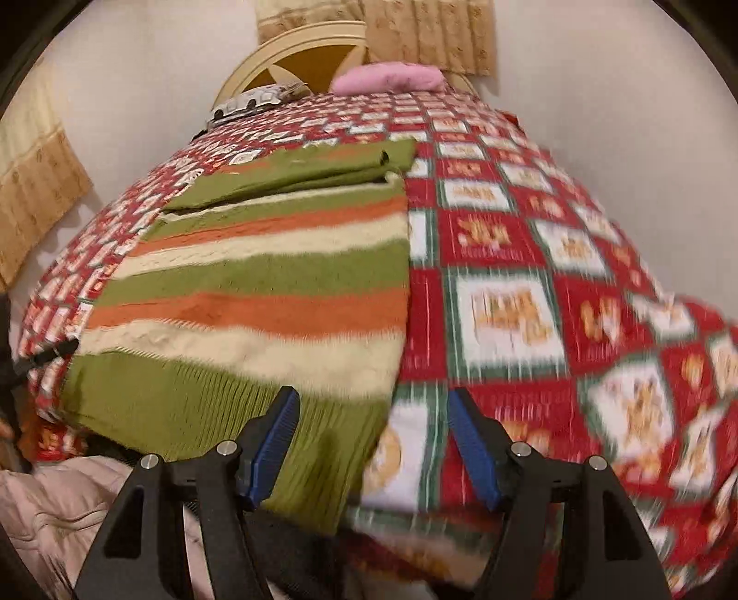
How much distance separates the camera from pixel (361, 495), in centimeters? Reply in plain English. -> Pixel (361, 495) appears at a camera distance of 12.8 cm.
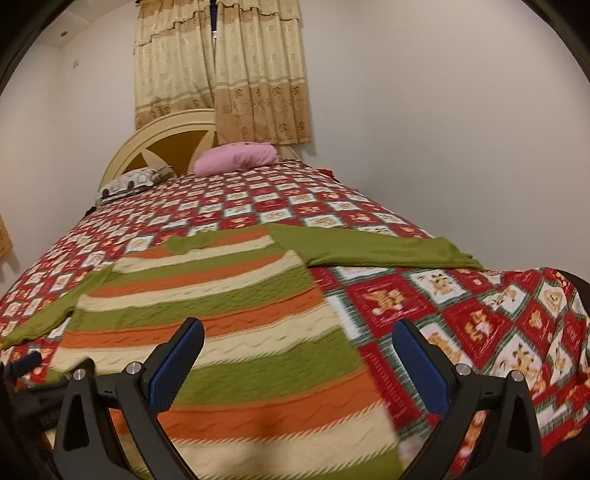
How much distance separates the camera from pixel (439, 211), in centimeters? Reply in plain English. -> Pixel (439, 211) appears at a camera distance of 121.4 cm.
